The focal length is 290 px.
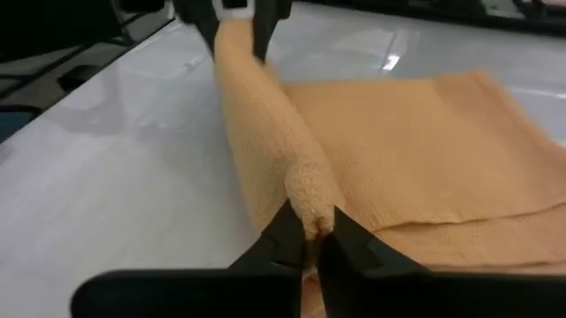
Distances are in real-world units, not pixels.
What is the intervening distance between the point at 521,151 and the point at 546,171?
2.2cm

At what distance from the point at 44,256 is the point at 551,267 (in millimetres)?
291

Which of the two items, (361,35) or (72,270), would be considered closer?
(72,270)

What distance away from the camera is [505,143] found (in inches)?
9.03

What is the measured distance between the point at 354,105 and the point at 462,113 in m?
0.10

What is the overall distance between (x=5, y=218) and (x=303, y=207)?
205 mm

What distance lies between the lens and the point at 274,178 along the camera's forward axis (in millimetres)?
112

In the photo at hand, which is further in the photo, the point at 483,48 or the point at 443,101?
the point at 483,48

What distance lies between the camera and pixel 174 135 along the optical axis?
23.2 cm

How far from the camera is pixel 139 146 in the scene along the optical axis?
224 mm

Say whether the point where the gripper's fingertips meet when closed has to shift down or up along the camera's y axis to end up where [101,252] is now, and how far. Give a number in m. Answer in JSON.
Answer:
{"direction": "down", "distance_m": 0.035}

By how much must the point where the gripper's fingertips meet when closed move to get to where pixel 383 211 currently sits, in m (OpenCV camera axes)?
(0.053, 0.014, 0.075)

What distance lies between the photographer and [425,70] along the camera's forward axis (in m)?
0.30

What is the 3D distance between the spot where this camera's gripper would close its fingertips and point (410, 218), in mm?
102

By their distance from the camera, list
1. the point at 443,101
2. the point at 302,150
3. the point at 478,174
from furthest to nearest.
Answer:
the point at 443,101
the point at 478,174
the point at 302,150

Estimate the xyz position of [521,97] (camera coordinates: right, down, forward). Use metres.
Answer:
(0.229, -0.061, 0.273)

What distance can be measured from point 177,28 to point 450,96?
0.33 m

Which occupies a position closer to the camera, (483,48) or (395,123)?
(395,123)

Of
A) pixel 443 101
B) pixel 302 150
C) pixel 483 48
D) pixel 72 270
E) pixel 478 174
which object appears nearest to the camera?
pixel 302 150

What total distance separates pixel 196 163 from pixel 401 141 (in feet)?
0.53

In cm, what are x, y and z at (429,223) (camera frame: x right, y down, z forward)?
(9.2, 4.0, 18.1)

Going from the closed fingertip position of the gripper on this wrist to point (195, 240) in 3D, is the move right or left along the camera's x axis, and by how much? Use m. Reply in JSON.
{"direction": "left", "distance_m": 0.064}

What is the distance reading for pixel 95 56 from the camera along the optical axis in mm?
310

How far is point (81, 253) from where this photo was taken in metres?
0.17

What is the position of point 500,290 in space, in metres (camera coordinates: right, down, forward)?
(0.026, 0.016, 0.034)

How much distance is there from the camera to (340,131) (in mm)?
238

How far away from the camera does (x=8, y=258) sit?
16.3 cm
